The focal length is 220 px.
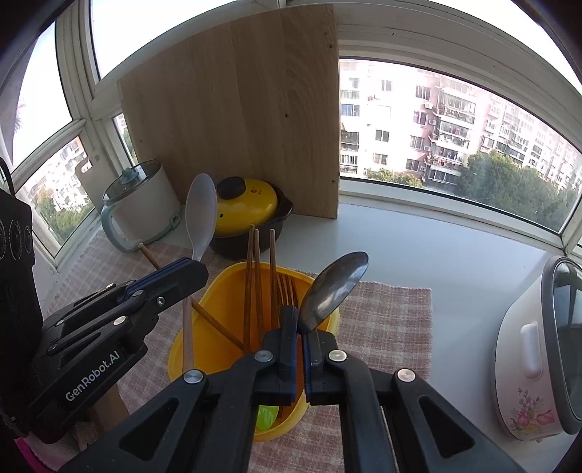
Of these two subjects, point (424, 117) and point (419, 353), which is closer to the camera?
point (419, 353)

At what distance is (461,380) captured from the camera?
0.686 ft

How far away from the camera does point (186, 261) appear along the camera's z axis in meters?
0.132

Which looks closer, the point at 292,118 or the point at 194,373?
the point at 194,373

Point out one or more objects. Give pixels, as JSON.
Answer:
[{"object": "yellow holder", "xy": [327, 320]}]

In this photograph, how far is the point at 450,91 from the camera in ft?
0.853

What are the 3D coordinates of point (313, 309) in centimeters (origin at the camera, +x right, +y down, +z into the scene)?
(0.9, 2.7, 10.4)

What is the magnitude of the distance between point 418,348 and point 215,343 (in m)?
0.259

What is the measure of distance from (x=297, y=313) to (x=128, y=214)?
46.4 centimetres

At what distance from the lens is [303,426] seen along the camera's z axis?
0.696 ft

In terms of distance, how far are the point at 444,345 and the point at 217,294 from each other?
1.021 ft

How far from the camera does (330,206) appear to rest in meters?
0.430

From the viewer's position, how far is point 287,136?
0.354m

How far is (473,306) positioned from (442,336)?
91mm

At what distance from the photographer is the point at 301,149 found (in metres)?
0.365

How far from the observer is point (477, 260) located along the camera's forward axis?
337 mm

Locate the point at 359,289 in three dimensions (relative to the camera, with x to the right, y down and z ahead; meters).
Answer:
(0.101, 0.057, 0.330)
